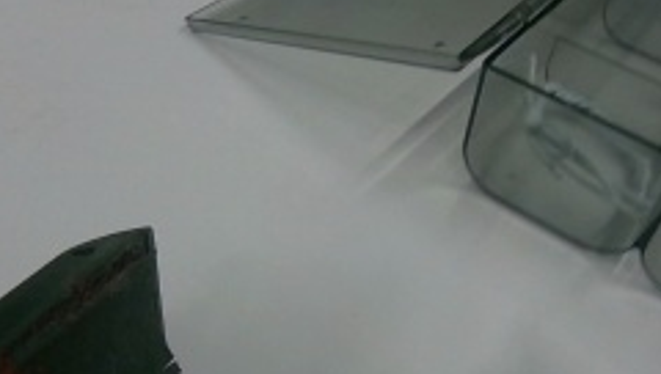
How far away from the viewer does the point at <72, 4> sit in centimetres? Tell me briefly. Depth: 25.7 centimeters.
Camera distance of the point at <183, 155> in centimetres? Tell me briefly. Roughly 20.0 centimeters from the viewpoint.
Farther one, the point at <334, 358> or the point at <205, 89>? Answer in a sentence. It would be the point at <205, 89>.
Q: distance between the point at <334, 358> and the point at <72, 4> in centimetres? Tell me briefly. Around 19.0 centimeters.
